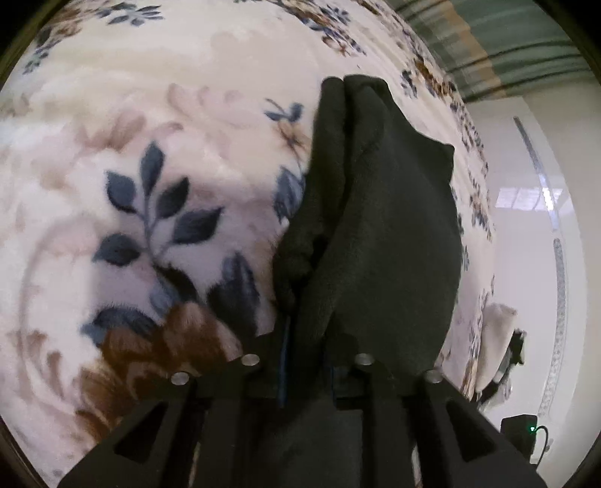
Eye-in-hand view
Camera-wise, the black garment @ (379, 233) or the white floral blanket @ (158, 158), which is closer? the white floral blanket
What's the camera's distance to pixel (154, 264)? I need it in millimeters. about 93 mm
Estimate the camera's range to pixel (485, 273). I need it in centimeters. about 48.8 cm
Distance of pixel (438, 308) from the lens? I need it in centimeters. about 22.0 cm
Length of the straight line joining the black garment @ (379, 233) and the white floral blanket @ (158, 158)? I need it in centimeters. about 15.6 cm
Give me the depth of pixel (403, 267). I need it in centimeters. about 18.7 cm
